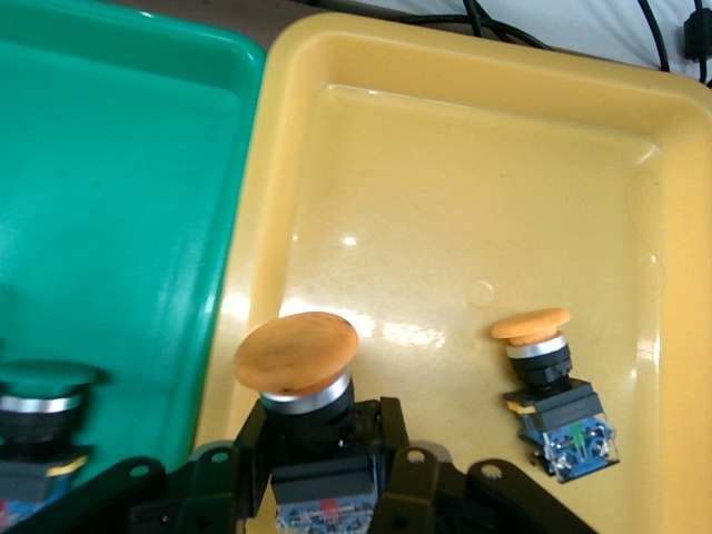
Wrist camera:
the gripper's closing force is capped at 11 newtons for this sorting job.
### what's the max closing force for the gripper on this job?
the closing force is capped at 11 newtons.

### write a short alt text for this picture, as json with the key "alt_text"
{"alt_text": "black gripper fingers and mushroom-head push buttons over a green tray and a yellow tray"}

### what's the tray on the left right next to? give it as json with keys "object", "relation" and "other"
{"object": "green tray", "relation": "next to", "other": "yellow tray"}

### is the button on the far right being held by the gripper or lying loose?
lying loose

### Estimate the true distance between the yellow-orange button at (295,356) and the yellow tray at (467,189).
16.4 cm

